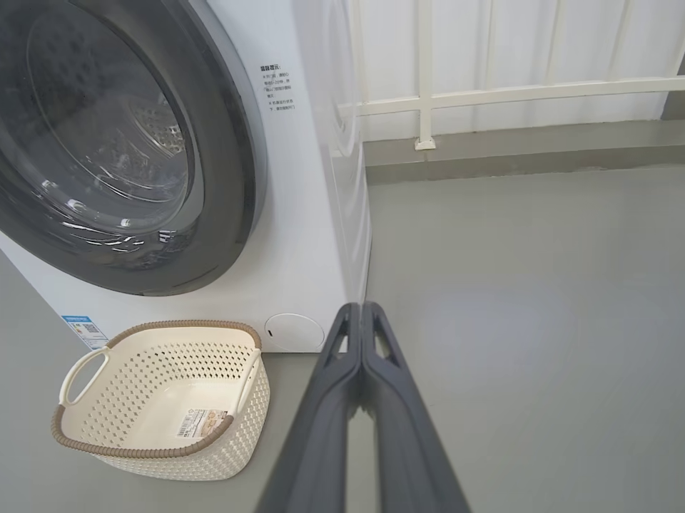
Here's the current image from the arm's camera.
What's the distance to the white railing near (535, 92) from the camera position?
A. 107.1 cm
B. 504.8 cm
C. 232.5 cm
A. 107.1 cm

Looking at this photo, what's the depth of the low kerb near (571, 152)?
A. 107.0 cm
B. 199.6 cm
A. 107.0 cm

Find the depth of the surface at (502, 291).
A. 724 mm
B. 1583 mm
A. 724 mm

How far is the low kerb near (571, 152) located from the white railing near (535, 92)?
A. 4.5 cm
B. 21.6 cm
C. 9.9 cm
B. 21.6 cm

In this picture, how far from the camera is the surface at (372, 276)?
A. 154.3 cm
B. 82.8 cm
B. 82.8 cm

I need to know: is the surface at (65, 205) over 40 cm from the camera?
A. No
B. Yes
B. Yes

